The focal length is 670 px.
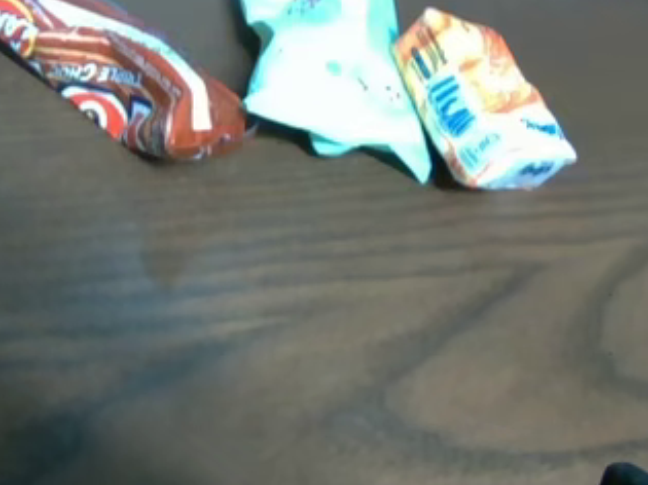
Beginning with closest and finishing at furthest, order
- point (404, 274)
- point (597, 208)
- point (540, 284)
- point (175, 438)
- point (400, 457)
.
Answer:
1. point (175, 438)
2. point (400, 457)
3. point (404, 274)
4. point (540, 284)
5. point (597, 208)

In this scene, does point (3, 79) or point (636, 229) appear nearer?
point (3, 79)

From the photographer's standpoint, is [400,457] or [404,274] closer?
[400,457]

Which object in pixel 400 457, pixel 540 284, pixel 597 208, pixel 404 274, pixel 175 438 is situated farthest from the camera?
pixel 597 208

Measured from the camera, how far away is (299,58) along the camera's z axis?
252 millimetres

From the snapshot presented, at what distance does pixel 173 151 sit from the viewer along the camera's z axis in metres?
0.220

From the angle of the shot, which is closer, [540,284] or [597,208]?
[540,284]

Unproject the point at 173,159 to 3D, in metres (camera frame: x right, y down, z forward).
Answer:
(-0.051, -0.028, 0.224)

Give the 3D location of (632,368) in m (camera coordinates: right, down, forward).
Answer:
(0.120, 0.050, 0.270)

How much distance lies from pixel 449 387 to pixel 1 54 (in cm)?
19.9

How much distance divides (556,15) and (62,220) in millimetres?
295

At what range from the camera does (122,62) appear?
221 mm

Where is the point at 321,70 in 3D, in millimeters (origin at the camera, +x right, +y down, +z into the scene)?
(-2, -64, 254)

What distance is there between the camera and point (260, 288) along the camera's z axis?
0.738 feet

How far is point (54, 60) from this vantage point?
22.3 cm

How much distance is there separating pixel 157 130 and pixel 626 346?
200mm

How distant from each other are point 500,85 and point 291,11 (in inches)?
3.40

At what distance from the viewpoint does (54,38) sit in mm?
219

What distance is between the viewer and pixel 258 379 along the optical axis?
208 mm

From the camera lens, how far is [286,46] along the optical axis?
0.252m

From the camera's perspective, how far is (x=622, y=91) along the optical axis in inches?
14.43

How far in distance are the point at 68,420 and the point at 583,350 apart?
0.191 meters

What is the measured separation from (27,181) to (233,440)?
107mm
